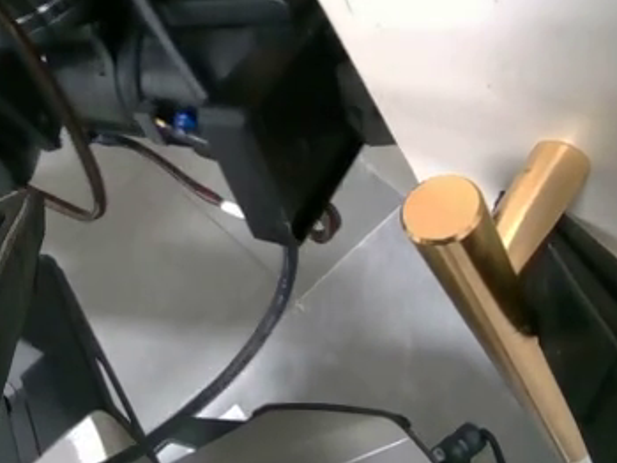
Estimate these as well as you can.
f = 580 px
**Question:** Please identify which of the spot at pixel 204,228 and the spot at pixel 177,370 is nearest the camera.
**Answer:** the spot at pixel 204,228

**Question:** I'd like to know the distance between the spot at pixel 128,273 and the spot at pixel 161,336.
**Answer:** 13.1 cm

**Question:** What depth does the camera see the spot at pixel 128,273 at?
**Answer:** 70.6 cm

